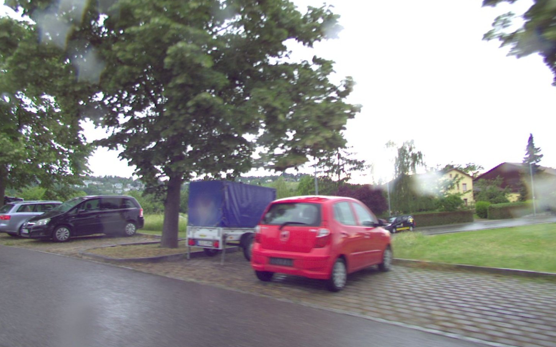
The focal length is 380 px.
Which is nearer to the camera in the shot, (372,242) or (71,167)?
(372,242)

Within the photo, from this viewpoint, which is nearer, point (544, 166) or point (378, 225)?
point (378, 225)

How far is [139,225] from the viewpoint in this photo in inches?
588

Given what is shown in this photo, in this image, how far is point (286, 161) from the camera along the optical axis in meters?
7.47

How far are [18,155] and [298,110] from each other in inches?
483

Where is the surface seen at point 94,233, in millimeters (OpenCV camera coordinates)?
(-6759, 2138, 13447)

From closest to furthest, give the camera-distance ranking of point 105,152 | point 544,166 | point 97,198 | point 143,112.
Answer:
point 105,152, point 143,112, point 97,198, point 544,166

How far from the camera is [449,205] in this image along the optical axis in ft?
174

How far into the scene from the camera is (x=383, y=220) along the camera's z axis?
7.46m

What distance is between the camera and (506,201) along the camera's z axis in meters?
60.7

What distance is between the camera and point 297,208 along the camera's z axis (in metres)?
6.39

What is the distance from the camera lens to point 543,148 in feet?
211

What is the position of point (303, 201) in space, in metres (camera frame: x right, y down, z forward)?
(0.41, 0.45, 6.43)

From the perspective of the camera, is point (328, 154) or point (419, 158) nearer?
point (328, 154)

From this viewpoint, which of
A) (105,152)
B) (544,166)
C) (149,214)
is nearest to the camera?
(105,152)

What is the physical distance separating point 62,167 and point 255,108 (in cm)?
1841

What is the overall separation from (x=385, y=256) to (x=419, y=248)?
418cm

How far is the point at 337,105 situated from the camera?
8516 mm

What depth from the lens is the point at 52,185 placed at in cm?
2141

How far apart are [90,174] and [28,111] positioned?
16.2 ft

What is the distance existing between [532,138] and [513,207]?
43.4 feet

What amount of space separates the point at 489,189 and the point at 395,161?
17.3 meters

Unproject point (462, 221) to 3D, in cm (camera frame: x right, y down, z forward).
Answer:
(2477, 635, 5390)
